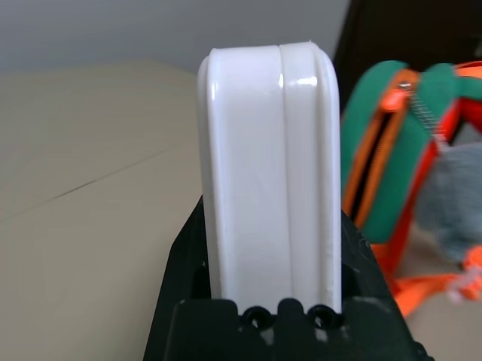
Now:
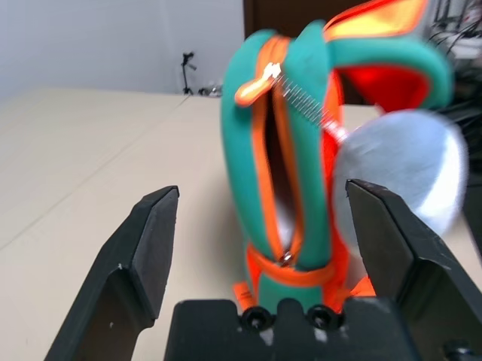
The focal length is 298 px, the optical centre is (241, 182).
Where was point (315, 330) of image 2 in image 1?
on the gripper
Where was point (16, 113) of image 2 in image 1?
[136, 81]
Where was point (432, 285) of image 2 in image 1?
on the gripper
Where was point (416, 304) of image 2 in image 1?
on the gripper
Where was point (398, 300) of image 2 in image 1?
on the gripper
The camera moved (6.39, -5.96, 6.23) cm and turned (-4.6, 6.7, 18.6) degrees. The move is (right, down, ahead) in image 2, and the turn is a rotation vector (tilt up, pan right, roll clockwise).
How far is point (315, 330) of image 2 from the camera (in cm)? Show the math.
In image 1: it moves with the camera, so can't triangulate
Depth by eye ≈ 6.0 cm
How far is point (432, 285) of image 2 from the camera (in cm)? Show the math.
In image 1: it moves with the camera, so can't triangulate
Depth by eye ≈ 7.4 cm
